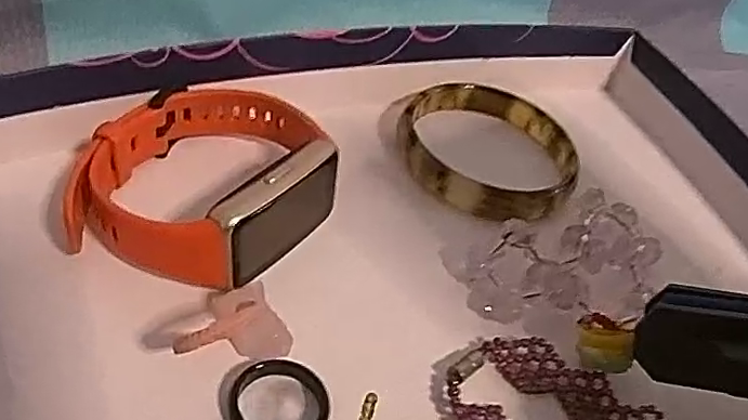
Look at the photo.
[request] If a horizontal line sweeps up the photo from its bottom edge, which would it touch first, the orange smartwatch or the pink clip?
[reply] the pink clip
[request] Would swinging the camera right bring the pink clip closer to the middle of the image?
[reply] no
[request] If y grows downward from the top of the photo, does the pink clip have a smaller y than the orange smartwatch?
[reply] no
